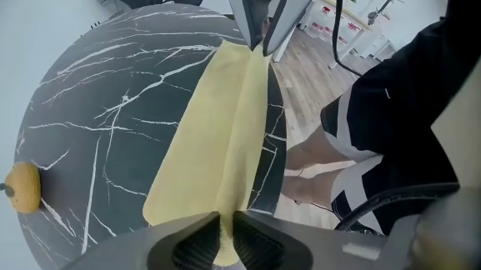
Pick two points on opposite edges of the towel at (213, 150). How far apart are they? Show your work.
Actual size ≈ 9.8 cm
Edges: (172, 141), (259, 160)
Apparent size = sqrt((259 - 172)^2 + (160 - 141)^2) = 89 px
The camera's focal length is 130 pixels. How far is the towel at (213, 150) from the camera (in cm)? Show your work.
Distance = focal length * actual size / apparent size = 130 * 9.8 / 89 = 14.3 cm
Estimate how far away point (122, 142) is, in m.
0.129
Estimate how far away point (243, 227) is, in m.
0.089
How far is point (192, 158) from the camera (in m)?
0.129
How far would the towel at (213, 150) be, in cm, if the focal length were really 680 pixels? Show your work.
Distance = focal length * actual size / apparent size = 680 * 9.8 / 89 = 74.9 cm
